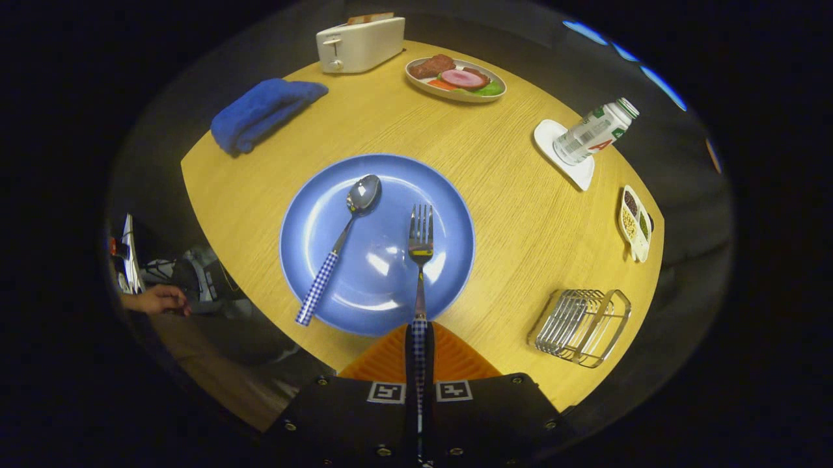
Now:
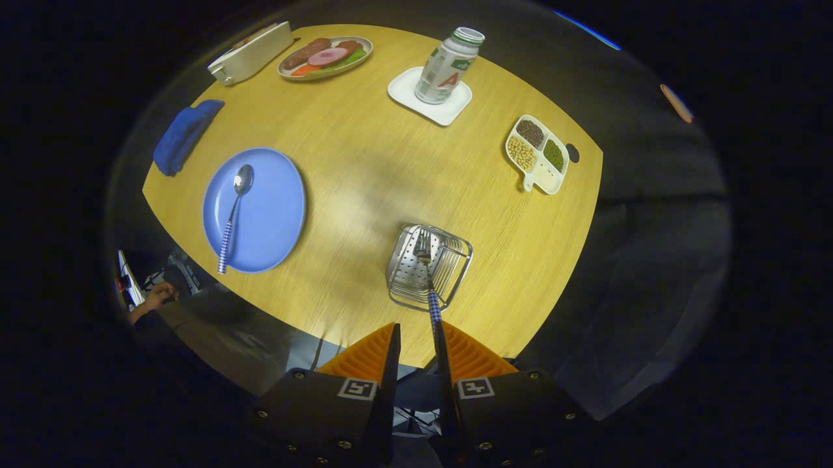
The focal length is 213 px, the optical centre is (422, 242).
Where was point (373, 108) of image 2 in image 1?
[523, 156]
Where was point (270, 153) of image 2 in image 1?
[419, 168]
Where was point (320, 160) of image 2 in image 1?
[477, 201]
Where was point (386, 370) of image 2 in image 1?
on the gripper
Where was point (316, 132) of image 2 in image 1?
[469, 164]
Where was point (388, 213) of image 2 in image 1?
[541, 276]
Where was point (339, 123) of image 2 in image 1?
[494, 162]
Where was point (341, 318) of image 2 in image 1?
hidden
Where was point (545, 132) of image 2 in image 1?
[637, 203]
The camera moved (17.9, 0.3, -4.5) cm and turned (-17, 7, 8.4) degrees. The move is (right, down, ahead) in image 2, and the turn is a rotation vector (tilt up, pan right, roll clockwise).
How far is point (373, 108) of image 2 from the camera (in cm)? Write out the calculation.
Match in image 1: (523, 156)
Lens distortion: too large to triangulate
Depth by eye ≈ 28.2 cm
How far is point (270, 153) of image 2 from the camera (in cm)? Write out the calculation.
Match in image 1: (419, 168)
Lens distortion: too large to triangulate
Depth by eye ≈ 23.4 cm
